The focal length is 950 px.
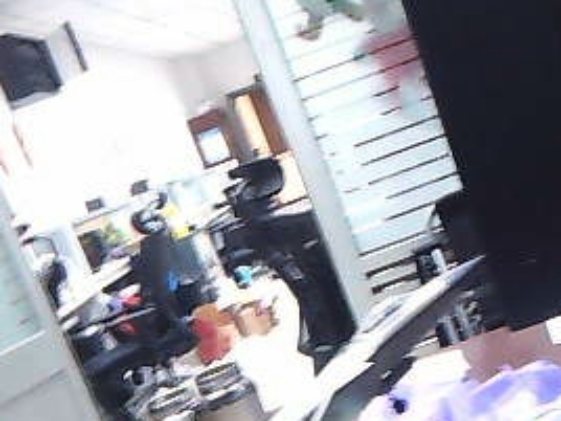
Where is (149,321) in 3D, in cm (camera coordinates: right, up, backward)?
(-52.5, -45.4, -400.0)

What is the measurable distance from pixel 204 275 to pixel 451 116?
2.949 m

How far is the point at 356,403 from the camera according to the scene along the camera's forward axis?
0.729 metres

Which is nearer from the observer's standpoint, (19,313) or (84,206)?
(19,313)

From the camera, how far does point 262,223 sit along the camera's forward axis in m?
3.653

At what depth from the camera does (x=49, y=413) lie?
2822mm

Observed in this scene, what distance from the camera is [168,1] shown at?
3.764 m

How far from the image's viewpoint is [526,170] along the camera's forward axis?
1.013m

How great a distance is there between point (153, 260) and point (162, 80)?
28.50 inches

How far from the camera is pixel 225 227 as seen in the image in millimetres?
3886

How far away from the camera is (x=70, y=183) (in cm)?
393.2

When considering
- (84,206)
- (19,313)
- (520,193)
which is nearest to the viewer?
(520,193)

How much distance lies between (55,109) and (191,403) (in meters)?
2.938

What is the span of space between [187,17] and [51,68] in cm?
55.9

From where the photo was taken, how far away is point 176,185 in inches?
153.03

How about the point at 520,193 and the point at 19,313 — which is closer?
the point at 520,193

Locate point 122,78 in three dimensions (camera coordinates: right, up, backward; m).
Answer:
(-0.598, 0.507, -3.847)

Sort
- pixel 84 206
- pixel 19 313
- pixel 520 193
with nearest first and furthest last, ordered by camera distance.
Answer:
pixel 520 193 → pixel 19 313 → pixel 84 206

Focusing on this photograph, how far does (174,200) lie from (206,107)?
39.0 centimetres

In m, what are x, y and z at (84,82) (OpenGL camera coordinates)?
(-0.742, 0.490, -3.874)

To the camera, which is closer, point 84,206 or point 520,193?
point 520,193

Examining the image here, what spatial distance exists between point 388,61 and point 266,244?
38.30 inches

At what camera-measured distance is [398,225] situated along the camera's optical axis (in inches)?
120.16
